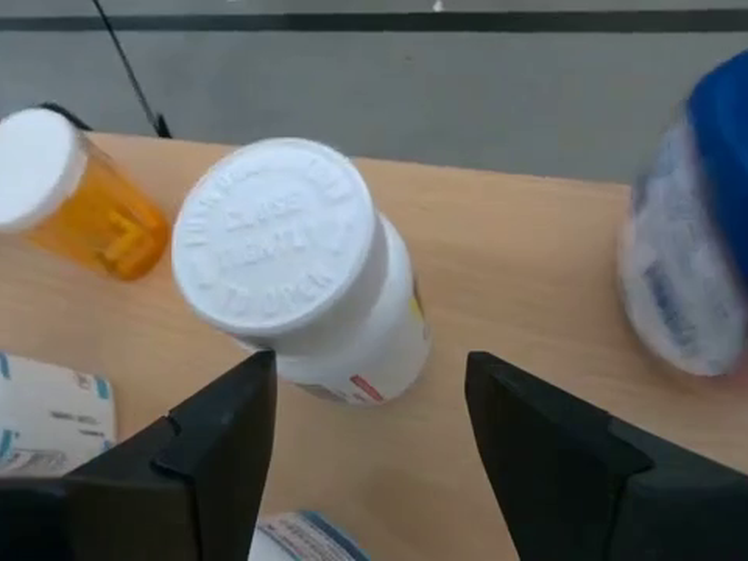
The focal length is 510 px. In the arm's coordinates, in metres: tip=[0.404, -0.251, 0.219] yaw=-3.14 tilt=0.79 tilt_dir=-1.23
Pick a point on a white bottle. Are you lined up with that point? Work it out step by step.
White bottle: pixel (303, 281)
Where the gripper would land if it went straight down: (428, 411)
Gap right in the image ≈ -0.009 m
Gap up in the image ≈ 0.013 m
Image right, in the arm's axes = (cos(yaw), sin(yaw)) = (cos(-3.14), sin(-3.14)) = (-1.000, -0.002)
Image up, in the arm's axes = (-sin(yaw), cos(yaw)) = (0.002, -1.000)
Move = gap right * image right + gap up * image up = -0.009 * (-1.000, -0.002) + 0.013 * (0.002, -1.000) = (0.009, -0.013) m
Goal = tip + move = (0.404, -0.251) + (0.009, -0.013) = (0.413, -0.264) m
Distance to move = sqrt(0.009^2 + (-0.013)^2) = 0.016 m
Lined up (within 0.02 m)? 0.016 < 0.02, so yes
